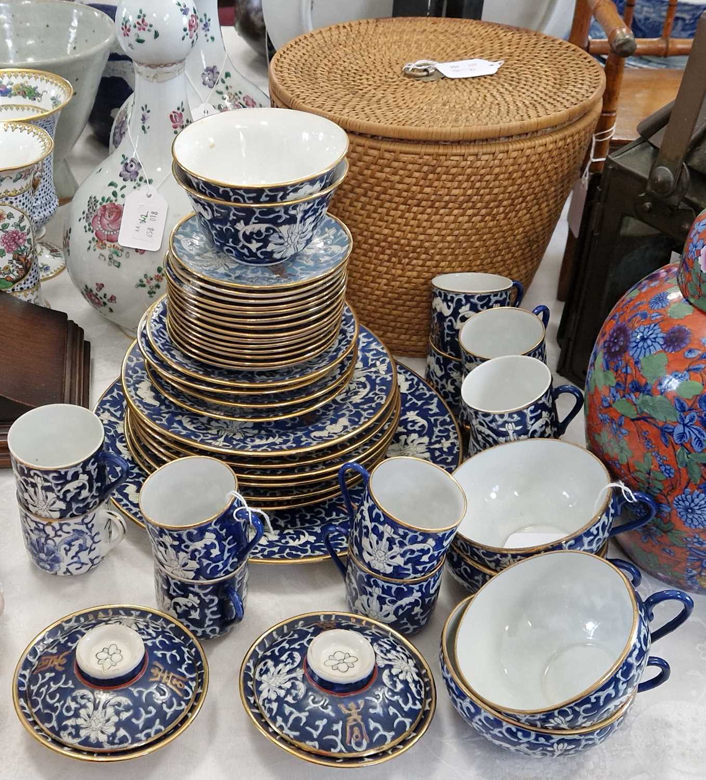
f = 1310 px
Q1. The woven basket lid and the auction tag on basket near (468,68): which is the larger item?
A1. the woven basket lid

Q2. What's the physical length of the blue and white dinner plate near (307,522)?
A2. ~10.2 in

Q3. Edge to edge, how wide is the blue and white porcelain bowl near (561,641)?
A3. ~4.4 in

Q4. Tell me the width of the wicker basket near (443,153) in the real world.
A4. ~10.5 in

